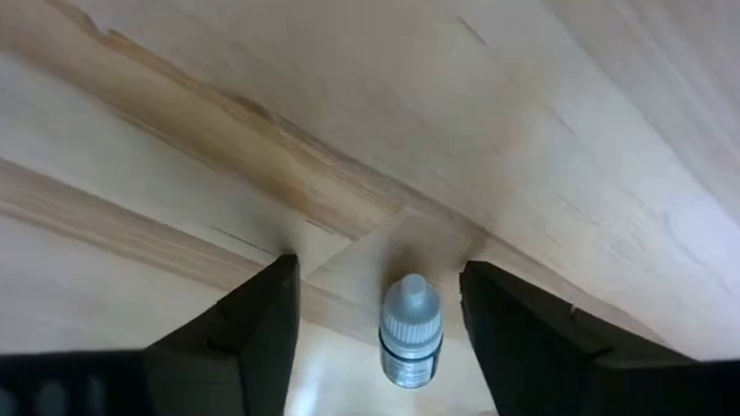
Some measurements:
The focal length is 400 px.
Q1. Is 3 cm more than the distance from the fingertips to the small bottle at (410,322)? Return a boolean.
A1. True

